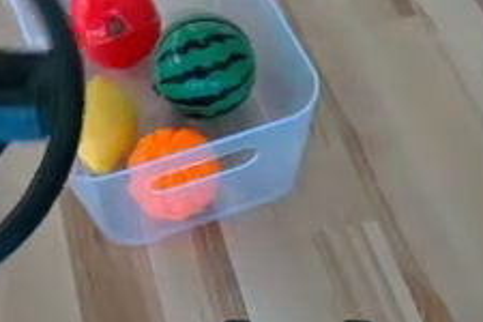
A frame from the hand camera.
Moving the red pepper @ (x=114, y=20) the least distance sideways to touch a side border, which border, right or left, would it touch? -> left
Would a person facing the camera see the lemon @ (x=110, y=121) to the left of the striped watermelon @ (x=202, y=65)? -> no
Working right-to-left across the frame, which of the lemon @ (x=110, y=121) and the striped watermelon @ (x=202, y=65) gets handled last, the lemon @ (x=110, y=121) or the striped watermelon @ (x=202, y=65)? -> the lemon
